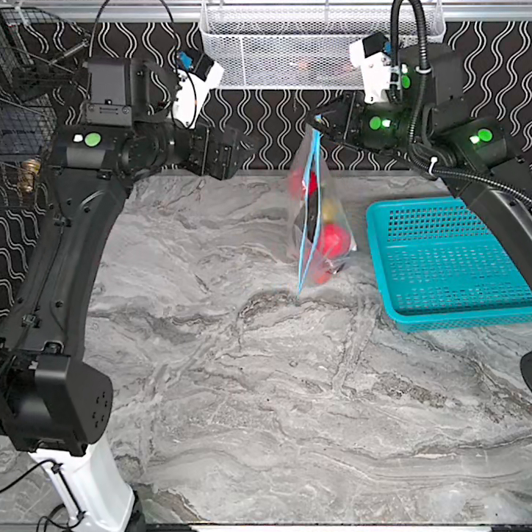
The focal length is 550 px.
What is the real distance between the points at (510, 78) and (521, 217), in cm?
64.4
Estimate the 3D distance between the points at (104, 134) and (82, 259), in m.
0.132
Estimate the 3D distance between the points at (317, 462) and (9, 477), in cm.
46.7
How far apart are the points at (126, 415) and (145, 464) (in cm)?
9.0
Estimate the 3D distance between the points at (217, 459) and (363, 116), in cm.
56.5
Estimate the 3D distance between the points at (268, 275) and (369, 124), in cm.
47.9
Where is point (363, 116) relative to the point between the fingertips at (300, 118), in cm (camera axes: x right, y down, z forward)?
7.8, 1.5, -8.6
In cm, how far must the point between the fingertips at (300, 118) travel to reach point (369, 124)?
12.8
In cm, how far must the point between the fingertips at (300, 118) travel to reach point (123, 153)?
28.0
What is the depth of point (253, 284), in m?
1.051
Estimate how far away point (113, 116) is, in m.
0.591
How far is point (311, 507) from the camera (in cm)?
80.7
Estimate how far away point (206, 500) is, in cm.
81.4
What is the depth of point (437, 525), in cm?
79.5
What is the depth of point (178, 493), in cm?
81.8
